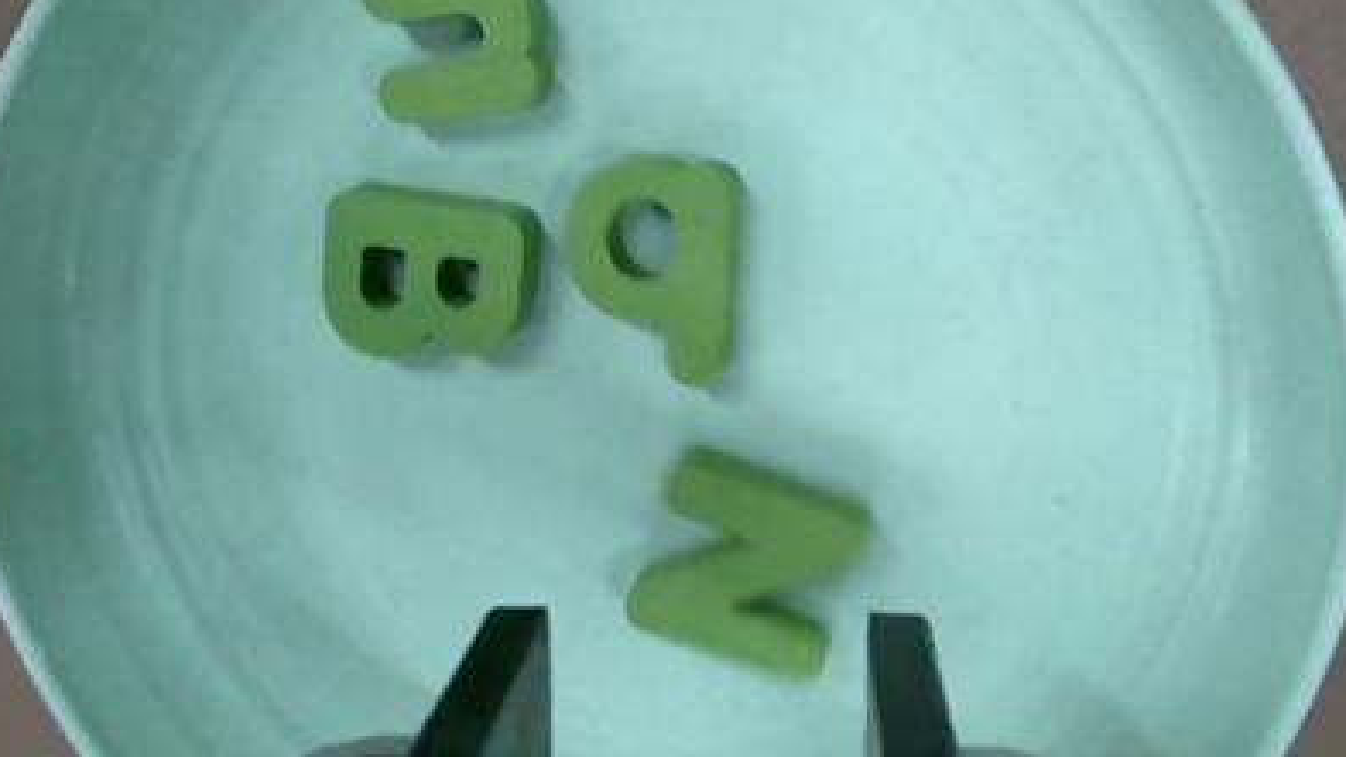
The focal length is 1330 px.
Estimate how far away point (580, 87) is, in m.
0.190
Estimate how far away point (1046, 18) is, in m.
0.180
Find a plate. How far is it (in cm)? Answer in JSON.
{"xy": [1046, 292], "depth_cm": 18.8}
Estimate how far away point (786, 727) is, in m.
0.204
